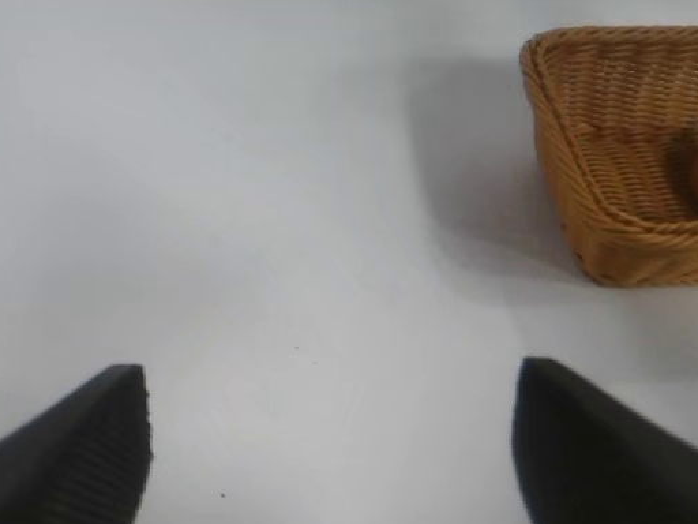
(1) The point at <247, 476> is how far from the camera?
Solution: Roughly 373 millimeters.
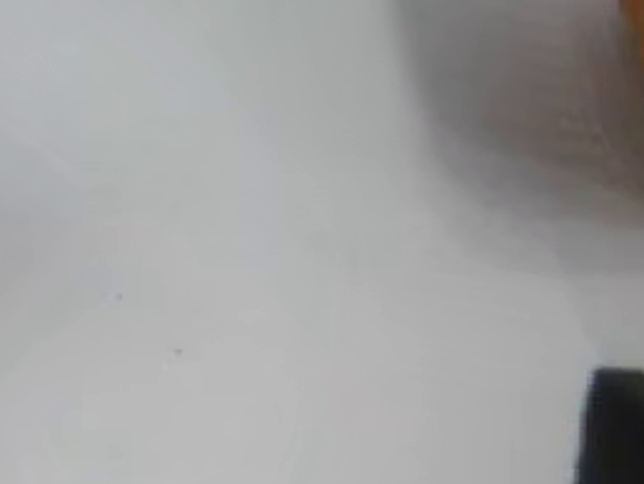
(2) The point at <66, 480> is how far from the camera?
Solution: Roughly 395 millimeters.
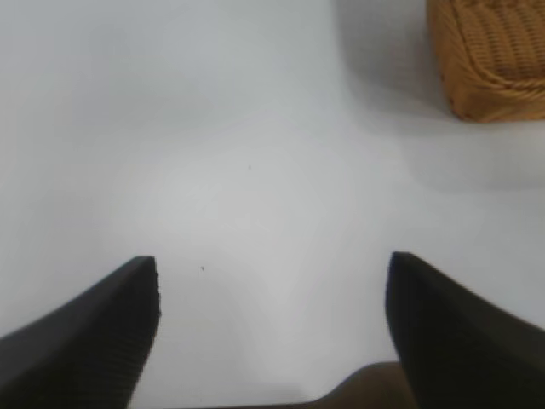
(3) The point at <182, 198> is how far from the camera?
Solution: Roughly 373 millimeters.
